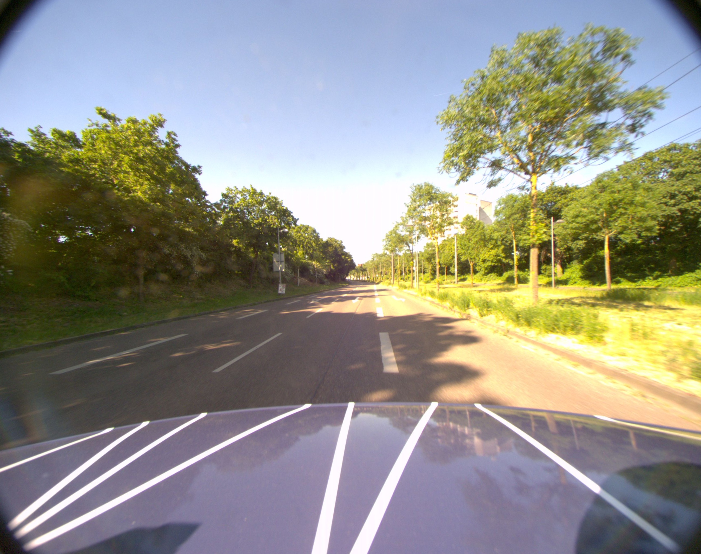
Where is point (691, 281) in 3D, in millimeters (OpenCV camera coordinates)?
(28141, 140, 20395)

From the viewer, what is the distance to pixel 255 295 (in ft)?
69.6

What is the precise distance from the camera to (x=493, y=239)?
3277 cm

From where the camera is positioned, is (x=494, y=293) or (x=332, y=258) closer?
(x=494, y=293)

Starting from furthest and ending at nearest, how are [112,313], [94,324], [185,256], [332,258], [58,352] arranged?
[332,258] > [185,256] > [112,313] > [94,324] > [58,352]

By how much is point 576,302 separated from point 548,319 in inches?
417

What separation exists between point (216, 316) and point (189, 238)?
215 inches

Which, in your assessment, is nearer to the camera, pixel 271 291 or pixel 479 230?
pixel 271 291

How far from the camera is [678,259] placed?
22057 millimetres

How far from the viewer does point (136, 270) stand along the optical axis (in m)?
12.9

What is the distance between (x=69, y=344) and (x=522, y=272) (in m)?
51.7

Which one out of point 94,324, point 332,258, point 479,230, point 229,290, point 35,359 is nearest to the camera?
point 35,359

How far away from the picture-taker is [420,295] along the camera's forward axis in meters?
18.0

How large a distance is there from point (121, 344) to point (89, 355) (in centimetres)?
118

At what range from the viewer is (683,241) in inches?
976

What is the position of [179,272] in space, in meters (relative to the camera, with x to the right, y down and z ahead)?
(-12.34, -0.55, 17.68)

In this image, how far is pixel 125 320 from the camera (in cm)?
1041

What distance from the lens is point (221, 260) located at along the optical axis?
2114 cm

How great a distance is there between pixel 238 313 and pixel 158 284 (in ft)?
23.2

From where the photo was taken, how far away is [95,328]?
873 cm

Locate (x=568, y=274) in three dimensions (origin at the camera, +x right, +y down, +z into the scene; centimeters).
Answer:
(3009, -65, 3413)

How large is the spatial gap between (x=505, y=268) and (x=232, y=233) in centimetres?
4770

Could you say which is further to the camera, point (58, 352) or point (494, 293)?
point (494, 293)
